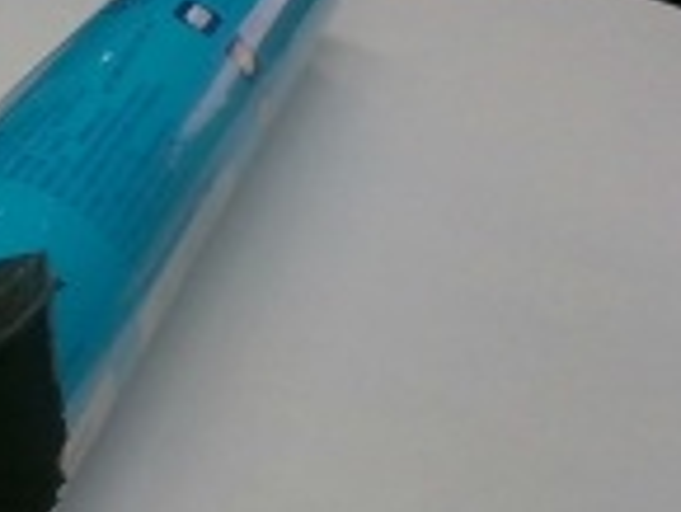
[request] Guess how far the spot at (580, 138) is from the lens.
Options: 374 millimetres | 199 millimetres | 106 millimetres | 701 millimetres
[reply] 374 millimetres
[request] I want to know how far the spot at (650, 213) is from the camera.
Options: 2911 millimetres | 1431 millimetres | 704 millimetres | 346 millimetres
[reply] 346 millimetres
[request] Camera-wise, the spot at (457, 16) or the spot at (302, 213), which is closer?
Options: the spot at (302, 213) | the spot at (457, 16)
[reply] the spot at (302, 213)
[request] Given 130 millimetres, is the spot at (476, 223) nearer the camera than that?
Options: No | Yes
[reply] No
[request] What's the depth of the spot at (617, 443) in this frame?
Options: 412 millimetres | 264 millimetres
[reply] 264 millimetres
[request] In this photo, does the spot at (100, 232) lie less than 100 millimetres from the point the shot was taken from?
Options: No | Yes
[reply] No
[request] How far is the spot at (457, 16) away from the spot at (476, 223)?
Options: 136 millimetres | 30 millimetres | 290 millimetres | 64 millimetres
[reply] 136 millimetres
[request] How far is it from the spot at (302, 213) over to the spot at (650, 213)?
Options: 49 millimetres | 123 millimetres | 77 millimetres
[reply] 123 millimetres
